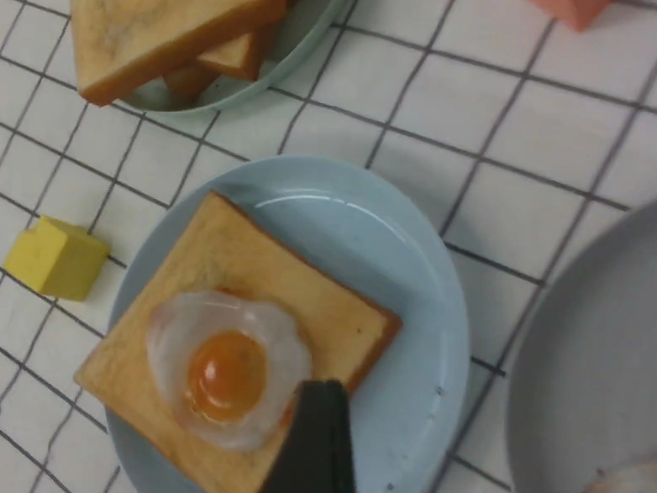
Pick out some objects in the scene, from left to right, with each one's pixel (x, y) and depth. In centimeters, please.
1. yellow block: [57, 259]; 40.5 cm
2. fried egg: [228, 369]; 33.6 cm

